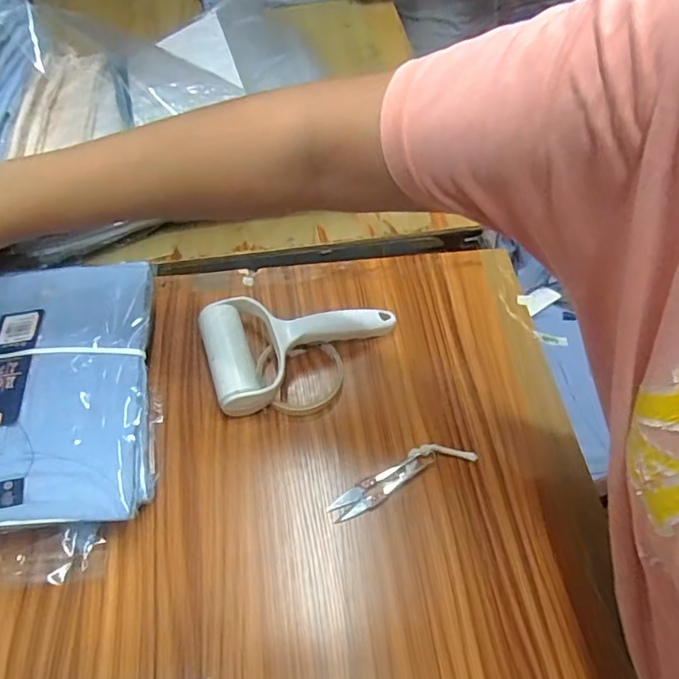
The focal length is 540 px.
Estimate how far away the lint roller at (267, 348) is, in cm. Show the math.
Edge pixels: (198, 324), (396, 324)
Actual span ≈ 19.4 cm
Span in the image = 396 − 198 = 198 px
Distance from the camera = focal length × actual span / span in the image = 540 × 19.4 / 198 = 52.9 cm
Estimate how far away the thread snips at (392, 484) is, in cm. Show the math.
Edge pixels: (329, 515), (471, 450)
Actual span ≈ 13.7 cm
Span in the image = √((471 − 329)² + (515 − 450)²) = 156 px
Distance from the camera = focal length × actual span / span in the image = 540 × 13.7 / 156 = 47.4 cm
